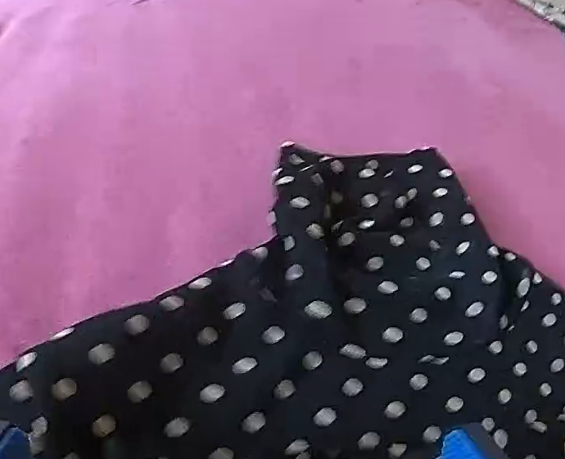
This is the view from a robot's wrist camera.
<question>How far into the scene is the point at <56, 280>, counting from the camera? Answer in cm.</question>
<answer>Maybe 21.8 cm.</answer>
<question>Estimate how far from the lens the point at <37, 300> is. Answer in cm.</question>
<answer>It's about 20.7 cm away.</answer>
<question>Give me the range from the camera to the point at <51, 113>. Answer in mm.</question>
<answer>Somewhere near 309 mm.</answer>
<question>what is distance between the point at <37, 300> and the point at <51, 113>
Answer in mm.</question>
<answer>157 mm</answer>
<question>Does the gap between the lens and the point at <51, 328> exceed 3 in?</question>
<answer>yes</answer>
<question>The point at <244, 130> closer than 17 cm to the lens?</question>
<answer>no</answer>
